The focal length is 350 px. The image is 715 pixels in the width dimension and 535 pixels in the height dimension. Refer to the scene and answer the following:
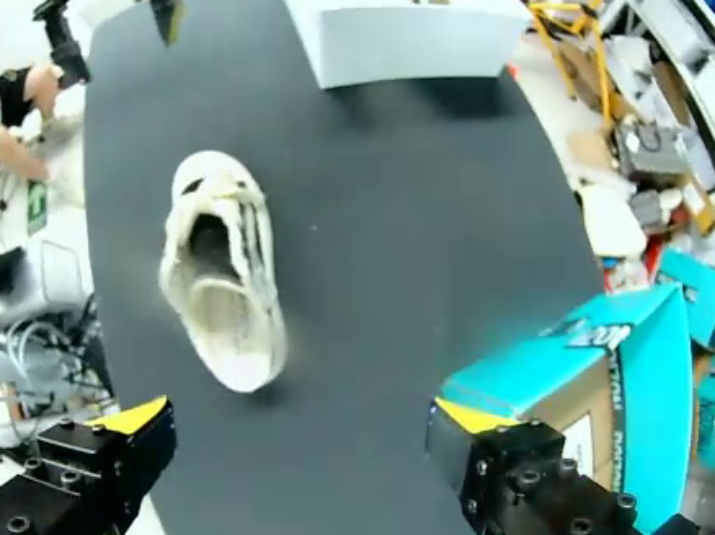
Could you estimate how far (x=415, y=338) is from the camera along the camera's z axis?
37.7 centimetres

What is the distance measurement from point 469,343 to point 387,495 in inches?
7.93

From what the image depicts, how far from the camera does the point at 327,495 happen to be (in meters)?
0.333

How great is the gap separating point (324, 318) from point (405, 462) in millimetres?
193

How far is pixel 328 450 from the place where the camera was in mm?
344

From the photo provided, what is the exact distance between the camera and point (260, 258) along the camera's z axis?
0.332 meters

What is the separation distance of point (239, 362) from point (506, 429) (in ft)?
0.965

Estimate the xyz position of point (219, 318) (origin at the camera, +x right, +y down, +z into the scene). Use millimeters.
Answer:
(-141, 53, 334)

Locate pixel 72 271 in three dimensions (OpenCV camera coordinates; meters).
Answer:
(-0.952, 0.000, 0.880)

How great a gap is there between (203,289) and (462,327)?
0.930 feet

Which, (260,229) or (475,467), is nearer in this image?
(475,467)

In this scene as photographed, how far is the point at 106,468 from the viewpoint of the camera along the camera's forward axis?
53mm

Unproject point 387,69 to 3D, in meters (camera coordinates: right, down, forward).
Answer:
(0.050, -0.268, 0.416)

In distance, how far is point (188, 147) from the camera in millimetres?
391

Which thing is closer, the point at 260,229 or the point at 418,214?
the point at 260,229

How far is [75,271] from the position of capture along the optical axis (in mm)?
901

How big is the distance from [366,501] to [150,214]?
1.429 feet

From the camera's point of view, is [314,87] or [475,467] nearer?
[475,467]

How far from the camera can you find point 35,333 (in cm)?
72.4

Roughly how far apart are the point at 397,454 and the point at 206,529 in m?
0.256

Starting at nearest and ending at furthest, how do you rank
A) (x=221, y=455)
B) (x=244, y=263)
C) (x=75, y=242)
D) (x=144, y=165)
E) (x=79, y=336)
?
1. (x=244, y=263)
2. (x=221, y=455)
3. (x=144, y=165)
4. (x=79, y=336)
5. (x=75, y=242)

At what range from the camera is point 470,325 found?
387 millimetres

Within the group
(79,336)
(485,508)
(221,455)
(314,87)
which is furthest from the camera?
(79,336)
